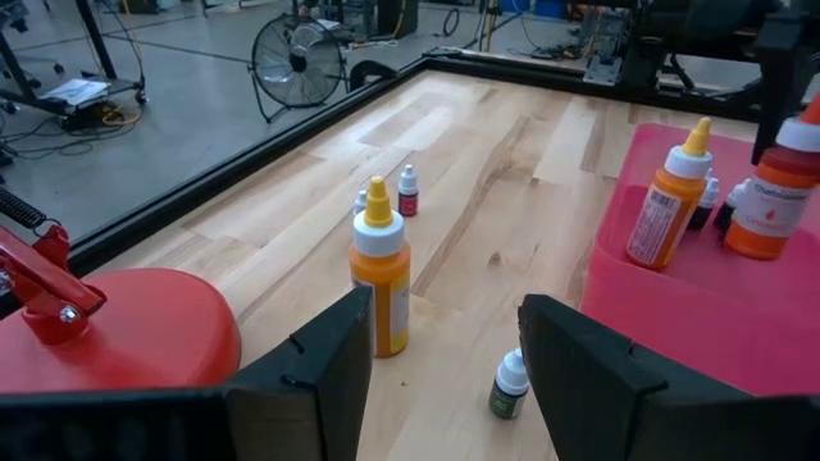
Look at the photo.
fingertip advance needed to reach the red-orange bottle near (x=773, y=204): 6.7 in
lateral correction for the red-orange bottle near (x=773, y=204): right
